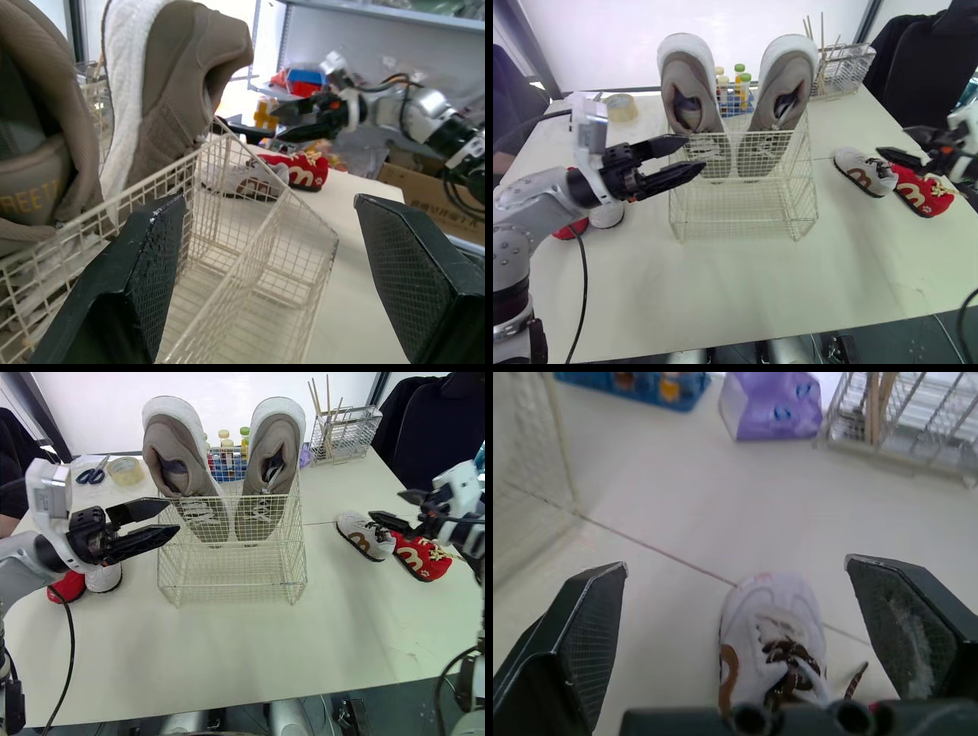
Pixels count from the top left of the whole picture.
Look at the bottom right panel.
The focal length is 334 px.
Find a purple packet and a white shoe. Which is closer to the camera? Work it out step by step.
Purple packet: pixel (769, 399), depth ≈ 40.3 cm
White shoe: pixel (769, 638), depth ≈ 21.0 cm
Compare the depths: 21.0 < 40.3
Answer: white shoe
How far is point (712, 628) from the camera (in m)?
0.26
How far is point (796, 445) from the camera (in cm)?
45.6
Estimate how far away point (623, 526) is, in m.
0.32
